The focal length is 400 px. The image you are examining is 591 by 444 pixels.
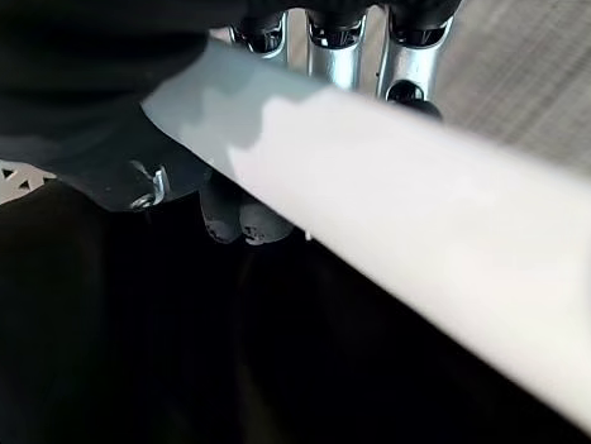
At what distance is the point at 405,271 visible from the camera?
0.210 ft

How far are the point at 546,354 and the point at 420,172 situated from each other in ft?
0.100

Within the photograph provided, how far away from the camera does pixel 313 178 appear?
0.223 feet

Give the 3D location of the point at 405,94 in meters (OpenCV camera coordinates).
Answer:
(0.032, -0.037, 0.116)

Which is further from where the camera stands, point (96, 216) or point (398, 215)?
point (96, 216)

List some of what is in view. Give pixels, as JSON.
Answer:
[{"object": "black cloth", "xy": [225, 397]}]

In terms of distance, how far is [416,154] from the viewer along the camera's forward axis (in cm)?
6.1

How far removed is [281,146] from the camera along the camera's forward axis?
0.231 ft

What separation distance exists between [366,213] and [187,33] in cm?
3.9

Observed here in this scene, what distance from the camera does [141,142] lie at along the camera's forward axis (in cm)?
8.2

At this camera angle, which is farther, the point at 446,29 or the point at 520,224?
the point at 446,29

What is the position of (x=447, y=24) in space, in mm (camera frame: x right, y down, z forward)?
(39, -51, 101)

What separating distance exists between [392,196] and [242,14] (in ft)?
0.121

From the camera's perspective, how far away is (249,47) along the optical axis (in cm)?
9.1

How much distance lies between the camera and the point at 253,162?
76 millimetres

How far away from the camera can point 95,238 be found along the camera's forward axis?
0.124 metres

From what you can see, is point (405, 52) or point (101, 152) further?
point (405, 52)
